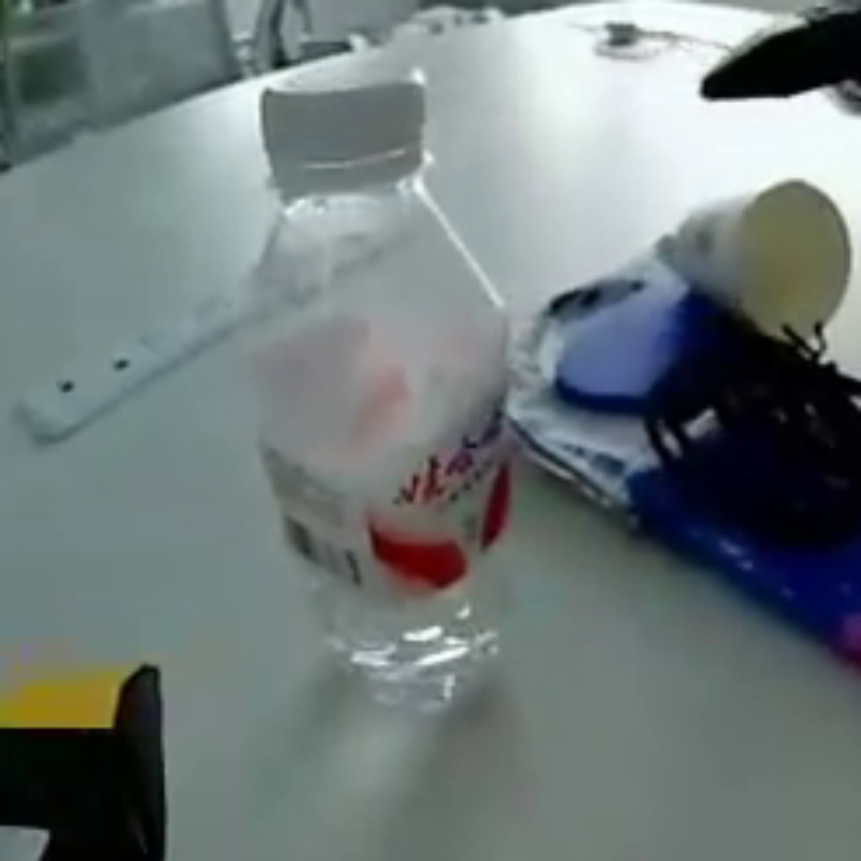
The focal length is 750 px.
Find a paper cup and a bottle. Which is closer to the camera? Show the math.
Paper cup: at (768, 250), depth ≈ 31.3 cm
Bottle: at (379, 337), depth ≈ 13.8 cm
Compare the depths: 13.8 < 31.3
Answer: bottle
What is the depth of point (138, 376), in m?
0.352
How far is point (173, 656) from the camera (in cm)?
21.6
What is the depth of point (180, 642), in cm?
22.1
